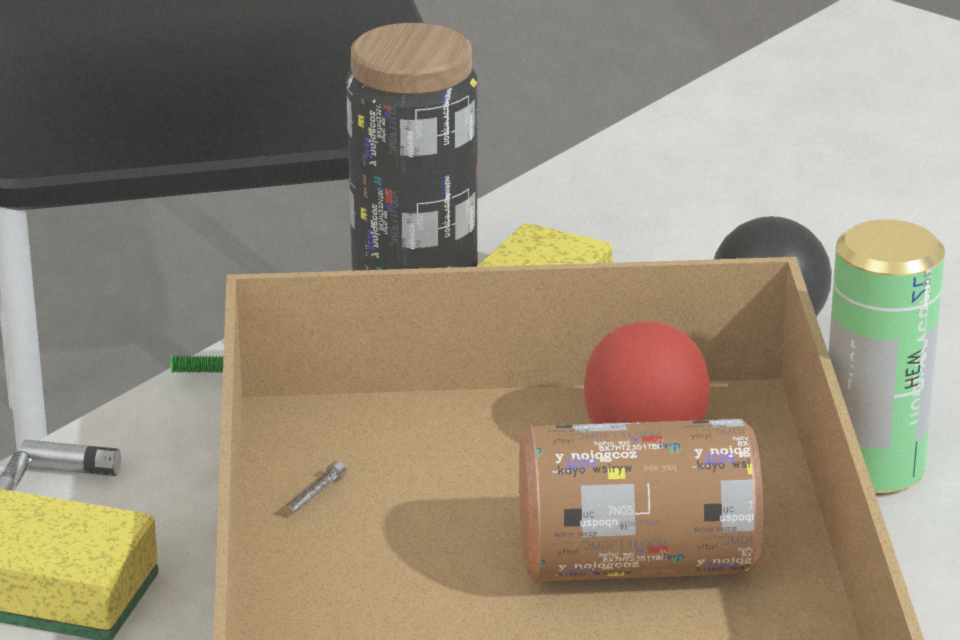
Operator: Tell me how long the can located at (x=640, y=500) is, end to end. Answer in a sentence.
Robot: Based on the photo, the length of the can located at (x=640, y=500) is estimated at 11 cm.
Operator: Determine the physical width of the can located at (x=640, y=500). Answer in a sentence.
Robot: To grasp the can located at (x=640, y=500), the gripper must open about 7 cm.
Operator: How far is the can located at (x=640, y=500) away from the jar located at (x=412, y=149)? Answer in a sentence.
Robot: The Euclidean distance from the can located at (x=640, y=500) to the jar located at (x=412, y=149) measures 31 cm.
